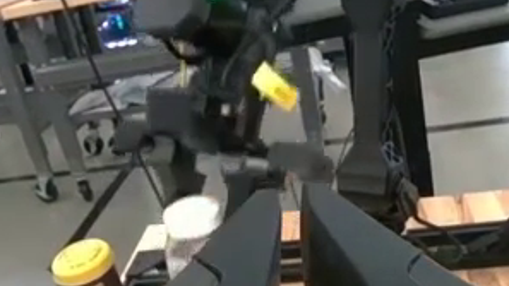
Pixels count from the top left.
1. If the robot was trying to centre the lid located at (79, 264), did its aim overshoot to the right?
yes
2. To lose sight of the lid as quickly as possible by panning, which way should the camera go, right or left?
right
